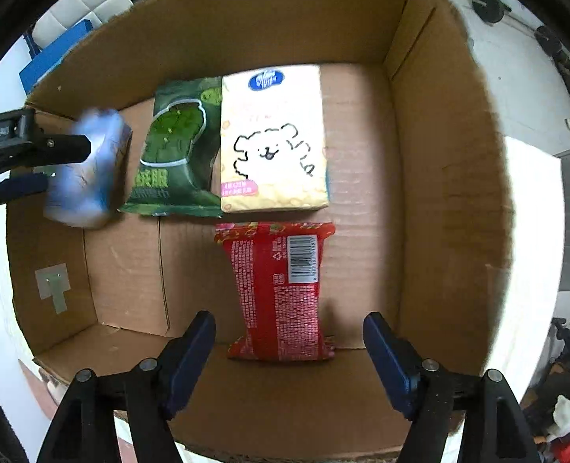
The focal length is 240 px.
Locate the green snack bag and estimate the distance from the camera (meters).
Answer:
(175, 148), 0.136 meters

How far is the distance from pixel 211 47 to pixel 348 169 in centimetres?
13.8

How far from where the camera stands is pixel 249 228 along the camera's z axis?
161 mm

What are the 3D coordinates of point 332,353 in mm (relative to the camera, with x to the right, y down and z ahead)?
(34, 86, 156)

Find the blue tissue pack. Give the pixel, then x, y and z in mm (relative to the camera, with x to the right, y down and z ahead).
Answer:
(86,167), at (-179, -62, 161)

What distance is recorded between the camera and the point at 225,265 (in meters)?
0.18

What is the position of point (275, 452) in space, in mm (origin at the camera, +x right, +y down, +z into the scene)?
(-5, 99, 77)

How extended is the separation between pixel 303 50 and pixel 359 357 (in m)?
0.23

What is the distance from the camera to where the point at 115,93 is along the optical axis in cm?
15.8

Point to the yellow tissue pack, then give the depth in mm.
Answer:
[272,140], 125 mm

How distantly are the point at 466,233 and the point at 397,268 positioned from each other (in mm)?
82

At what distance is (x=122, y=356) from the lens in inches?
5.88

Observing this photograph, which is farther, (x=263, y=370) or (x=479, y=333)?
(x=263, y=370)

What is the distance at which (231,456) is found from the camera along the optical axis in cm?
7.4

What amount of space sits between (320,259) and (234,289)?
0.07 metres

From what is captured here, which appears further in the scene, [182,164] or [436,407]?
[182,164]

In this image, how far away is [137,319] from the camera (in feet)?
0.64

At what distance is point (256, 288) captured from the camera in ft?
0.47

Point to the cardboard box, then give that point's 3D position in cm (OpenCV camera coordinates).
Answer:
(441,203), at (8.1, -1.6, 10.8)

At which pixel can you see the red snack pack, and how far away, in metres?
[280,289], 0.143 metres

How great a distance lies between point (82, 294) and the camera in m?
0.19

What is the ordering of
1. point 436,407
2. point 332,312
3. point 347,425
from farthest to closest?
1. point 332,312
2. point 347,425
3. point 436,407
